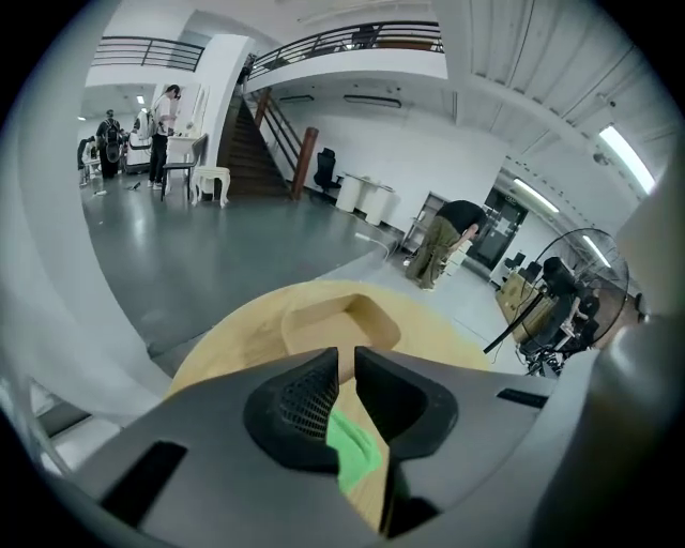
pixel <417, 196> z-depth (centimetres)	289.0
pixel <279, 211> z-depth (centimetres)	199.0
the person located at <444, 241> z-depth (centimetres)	177.1
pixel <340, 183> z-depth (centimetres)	361.2
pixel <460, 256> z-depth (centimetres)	299.1
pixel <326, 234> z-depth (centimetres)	181.8
